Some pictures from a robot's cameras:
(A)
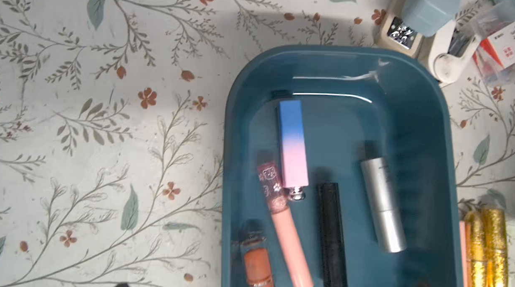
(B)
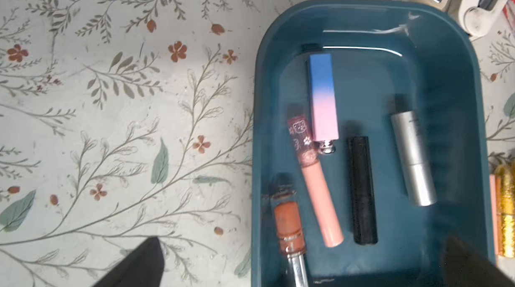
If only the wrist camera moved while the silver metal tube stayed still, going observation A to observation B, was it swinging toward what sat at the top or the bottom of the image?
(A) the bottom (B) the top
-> A
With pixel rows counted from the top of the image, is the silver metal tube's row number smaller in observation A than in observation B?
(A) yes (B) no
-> B
